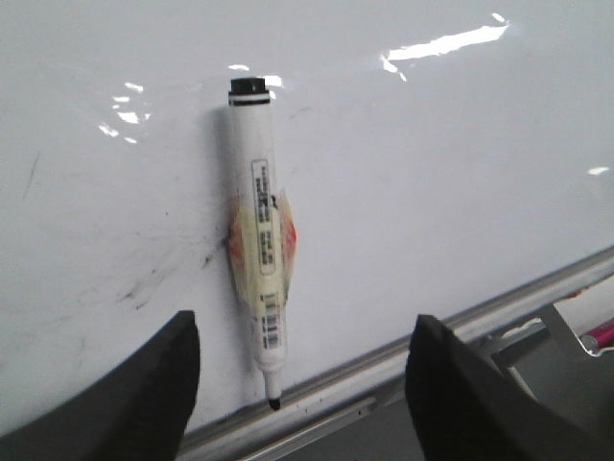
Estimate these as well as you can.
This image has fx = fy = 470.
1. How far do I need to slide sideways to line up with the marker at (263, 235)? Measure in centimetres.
left 1.6 cm
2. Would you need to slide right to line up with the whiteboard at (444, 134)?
yes
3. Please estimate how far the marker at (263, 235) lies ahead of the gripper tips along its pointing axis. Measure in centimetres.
7.0 cm
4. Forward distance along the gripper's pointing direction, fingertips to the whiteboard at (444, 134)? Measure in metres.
0.140 m
